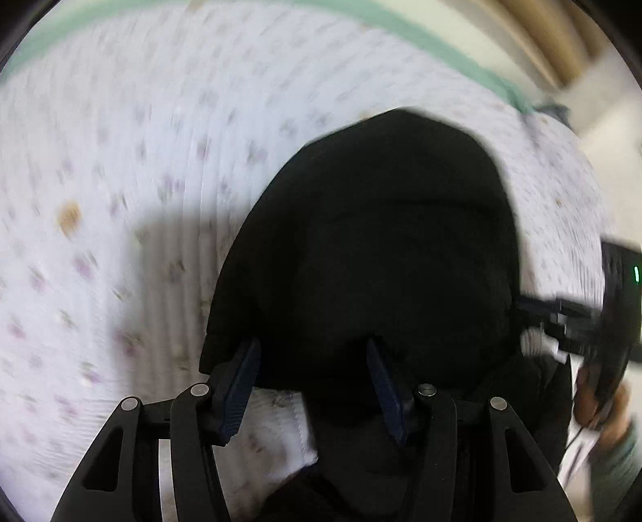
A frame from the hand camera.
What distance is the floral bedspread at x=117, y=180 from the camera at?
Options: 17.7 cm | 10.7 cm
10.7 cm
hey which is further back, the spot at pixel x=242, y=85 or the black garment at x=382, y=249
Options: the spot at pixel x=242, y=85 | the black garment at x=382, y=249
the spot at pixel x=242, y=85
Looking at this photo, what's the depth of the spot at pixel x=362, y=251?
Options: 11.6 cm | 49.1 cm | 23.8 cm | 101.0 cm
11.6 cm
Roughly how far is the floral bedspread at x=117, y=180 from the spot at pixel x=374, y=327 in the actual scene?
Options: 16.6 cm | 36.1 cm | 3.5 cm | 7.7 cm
16.6 cm
